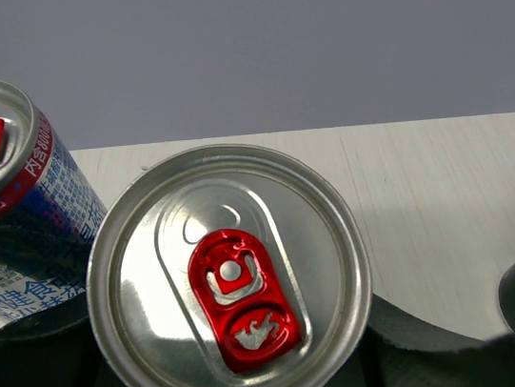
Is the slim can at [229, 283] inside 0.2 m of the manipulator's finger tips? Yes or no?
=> Yes.
